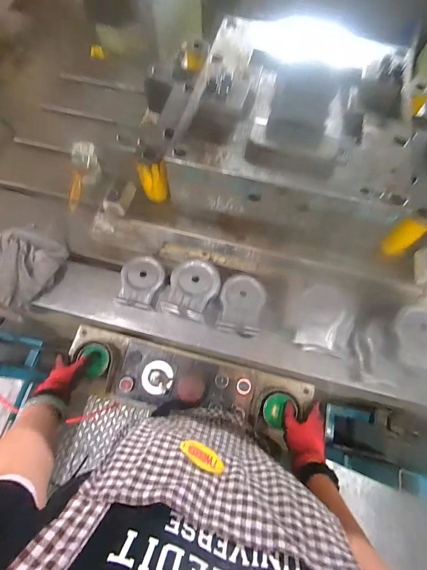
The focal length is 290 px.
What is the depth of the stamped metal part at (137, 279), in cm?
63.1
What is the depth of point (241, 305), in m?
0.60
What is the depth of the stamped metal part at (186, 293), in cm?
60.4
